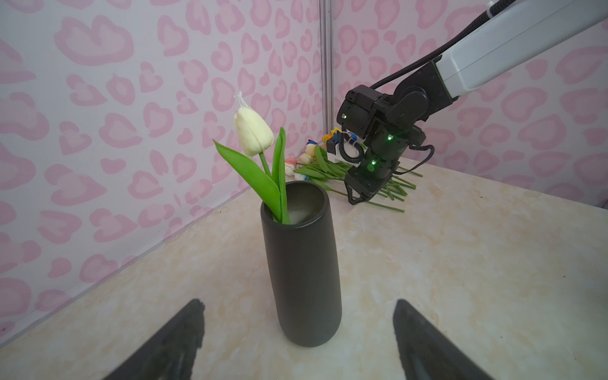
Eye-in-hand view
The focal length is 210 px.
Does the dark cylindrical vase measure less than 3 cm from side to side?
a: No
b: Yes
a
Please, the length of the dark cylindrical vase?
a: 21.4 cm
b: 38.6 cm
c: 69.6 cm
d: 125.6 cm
a
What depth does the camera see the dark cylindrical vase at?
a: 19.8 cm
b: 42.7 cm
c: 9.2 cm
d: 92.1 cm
a
